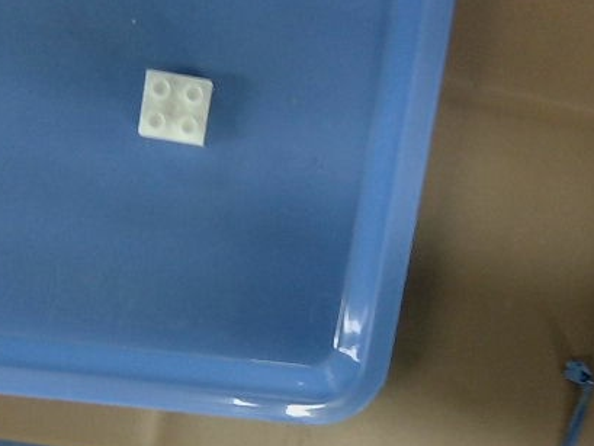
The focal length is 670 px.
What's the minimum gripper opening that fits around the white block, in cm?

3.5 centimeters

